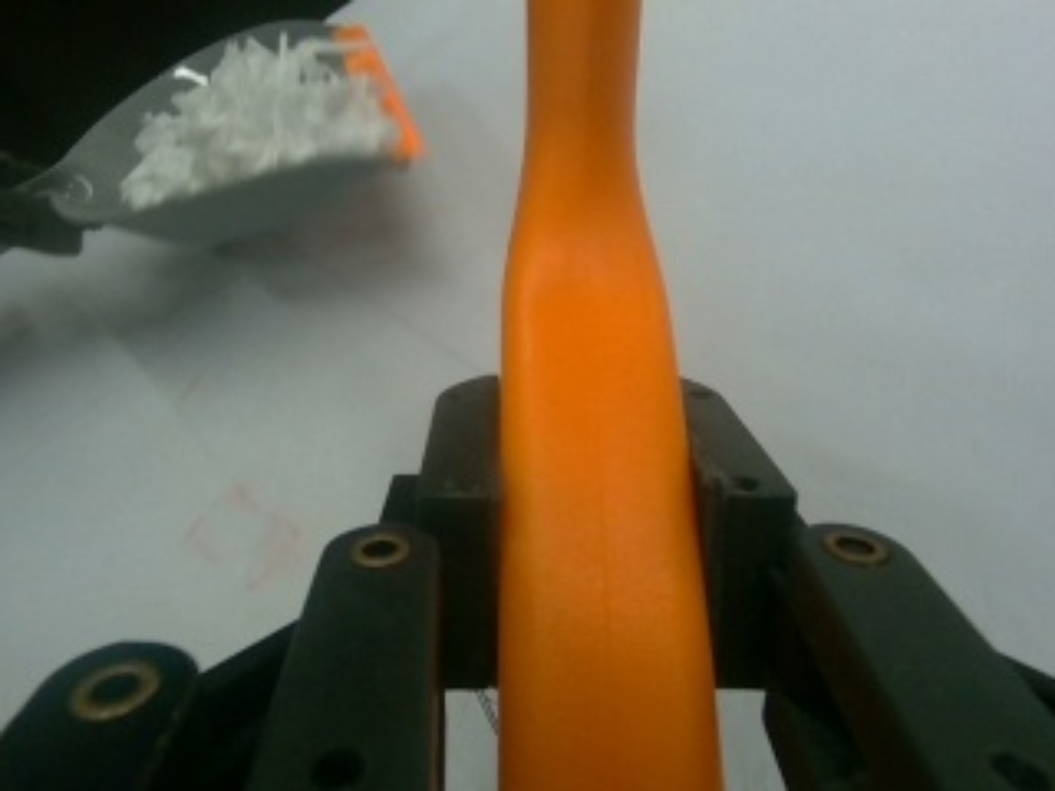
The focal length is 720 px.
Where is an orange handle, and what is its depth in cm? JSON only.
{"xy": [604, 673], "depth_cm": 7.0}
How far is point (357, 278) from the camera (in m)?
0.327
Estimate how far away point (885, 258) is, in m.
0.243
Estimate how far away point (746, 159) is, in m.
0.296
